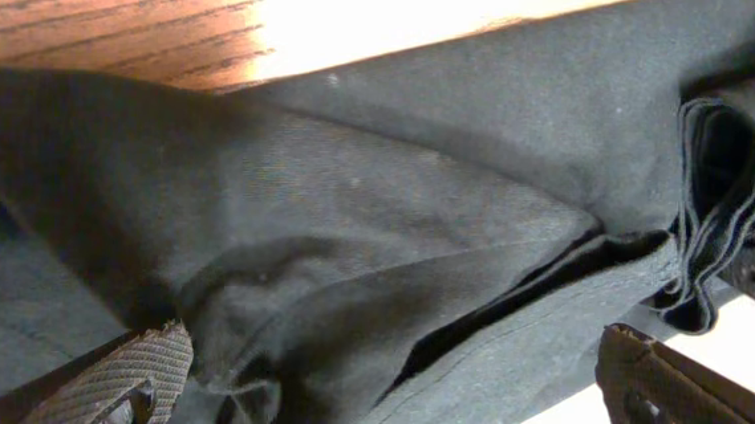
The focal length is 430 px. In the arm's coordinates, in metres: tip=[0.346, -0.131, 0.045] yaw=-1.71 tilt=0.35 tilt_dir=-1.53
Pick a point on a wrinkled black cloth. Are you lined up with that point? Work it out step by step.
Wrinkled black cloth: pixel (396, 217)
Where the gripper would land: (352, 257)
Gap right in the picture ≈ 0.015 m
Gap up in the picture ≈ 0.009 m
Picture right, in the arm's axes = (cos(yaw), sin(yaw)) = (cos(-1.71), sin(-1.71)) = (-0.139, -0.990)
Picture up, in the arm's axes = (-sin(yaw), cos(yaw)) = (0.990, -0.139)
Move = gap right * picture right + gap up * picture up = 0.015 * (-0.139, -0.990) + 0.009 * (0.990, -0.139) = (0.007, -0.016) m
New position = tip + move = (0.346, -0.131) + (0.007, -0.016) = (0.353, -0.147) m
Distance to move = sqrt(0.007^2 + (-0.016)^2) = 0.017 m
Lined up (within 0.02 m)? 0.017 < 0.02, so yes
